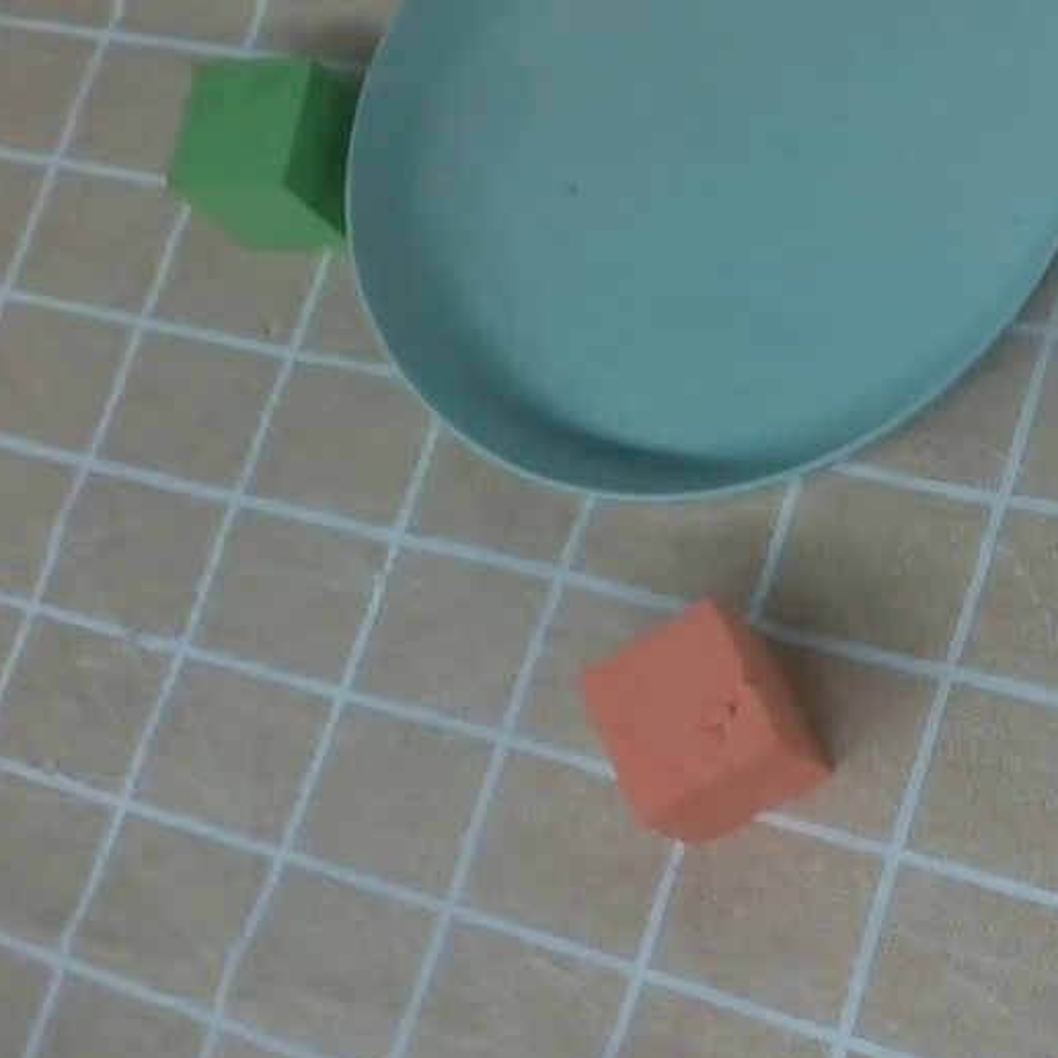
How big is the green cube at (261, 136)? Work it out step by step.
Physical size ≈ 4.6 cm
Edges: (253, 247), (268, 58)
Size in the image = √((268 - 253)² + (247 - 58)²) = 190 px
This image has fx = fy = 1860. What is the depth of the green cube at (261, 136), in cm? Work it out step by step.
Depth = focal length × physical size / size in the image = 1860 × 4.6 / 190 = 45.0 cm
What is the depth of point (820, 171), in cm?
43.6
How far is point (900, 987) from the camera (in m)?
0.382
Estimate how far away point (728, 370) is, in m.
0.431
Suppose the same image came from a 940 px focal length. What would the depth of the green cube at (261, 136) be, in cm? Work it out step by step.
Depth = focal length × physical size / size in the image = 940 × 4.6 / 190 = 22.8 cm
